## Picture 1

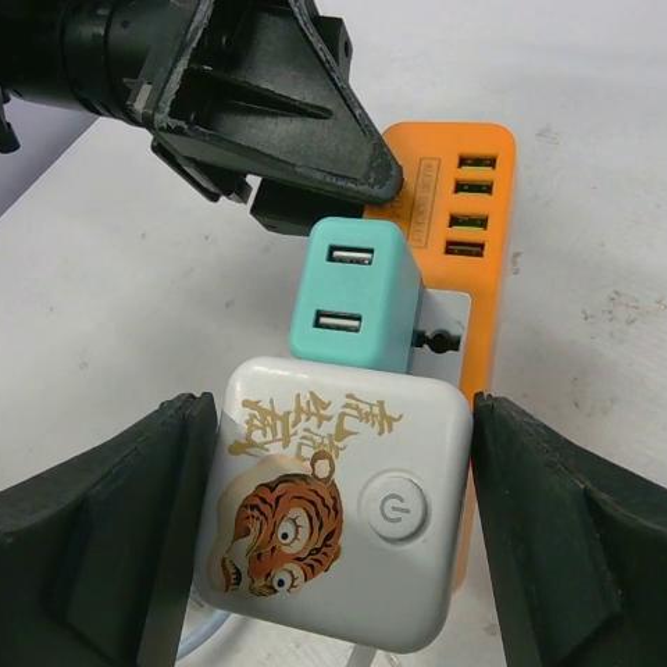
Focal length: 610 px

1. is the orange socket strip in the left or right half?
Right
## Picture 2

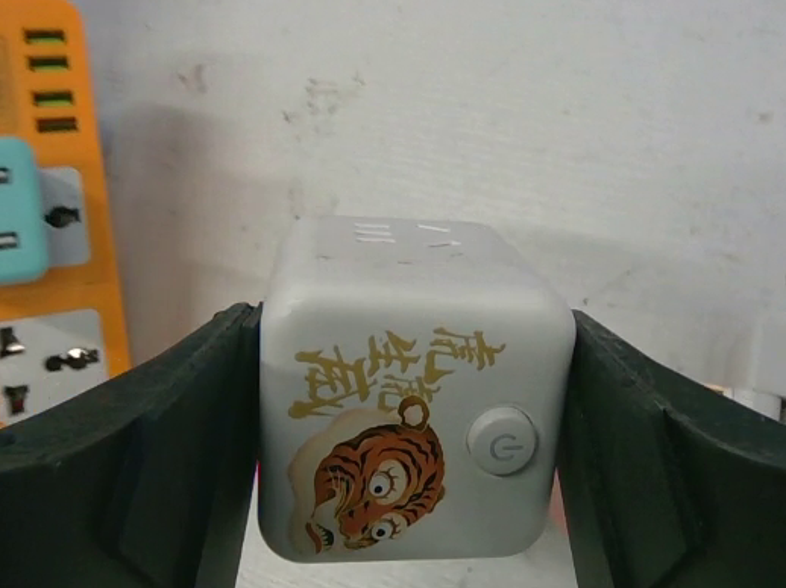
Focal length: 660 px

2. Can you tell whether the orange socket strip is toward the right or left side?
Left
